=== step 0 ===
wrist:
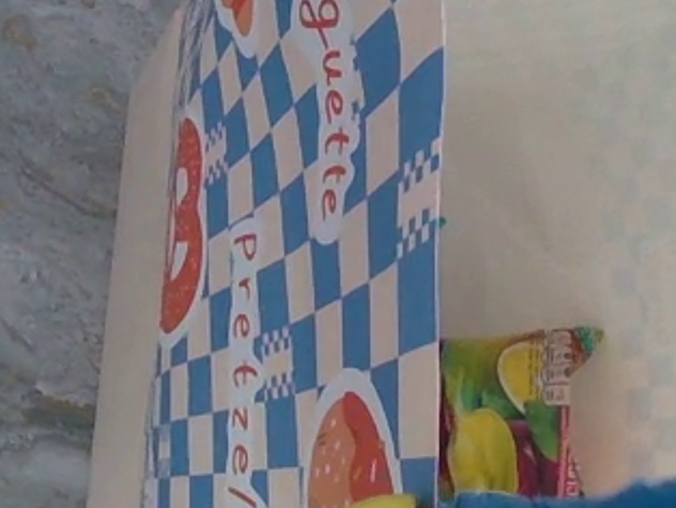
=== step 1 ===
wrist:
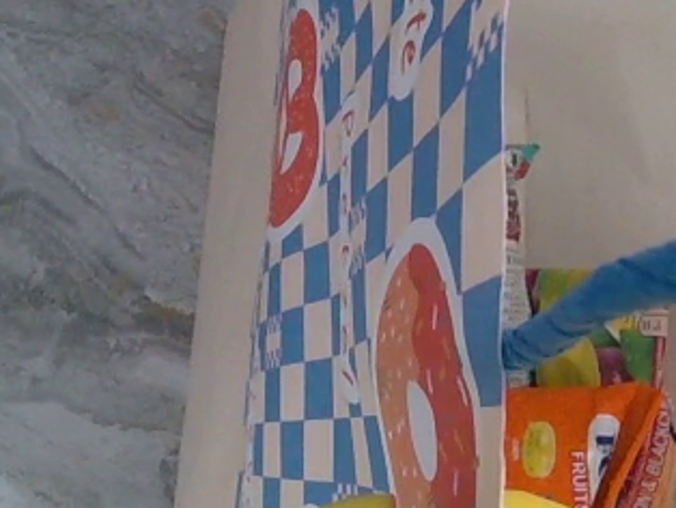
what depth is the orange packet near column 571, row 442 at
27.6 cm
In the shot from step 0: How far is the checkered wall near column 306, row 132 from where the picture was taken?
13.8 cm
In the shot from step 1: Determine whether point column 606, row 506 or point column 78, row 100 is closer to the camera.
Point column 606, row 506
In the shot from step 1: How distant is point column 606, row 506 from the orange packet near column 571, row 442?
2.7 cm
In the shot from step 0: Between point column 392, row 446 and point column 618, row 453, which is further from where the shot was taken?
Point column 618, row 453
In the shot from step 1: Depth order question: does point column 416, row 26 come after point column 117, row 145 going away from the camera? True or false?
False
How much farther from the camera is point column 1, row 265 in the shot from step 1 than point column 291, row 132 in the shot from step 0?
17.7 cm
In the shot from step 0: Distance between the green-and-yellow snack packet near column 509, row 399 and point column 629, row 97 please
12.0 cm
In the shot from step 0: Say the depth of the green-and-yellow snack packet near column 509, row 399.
31.2 cm
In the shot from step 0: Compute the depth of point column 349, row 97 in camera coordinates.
12.2 cm
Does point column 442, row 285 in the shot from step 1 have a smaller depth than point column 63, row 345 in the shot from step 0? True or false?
True
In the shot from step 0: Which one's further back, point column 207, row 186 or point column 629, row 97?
Point column 629, row 97
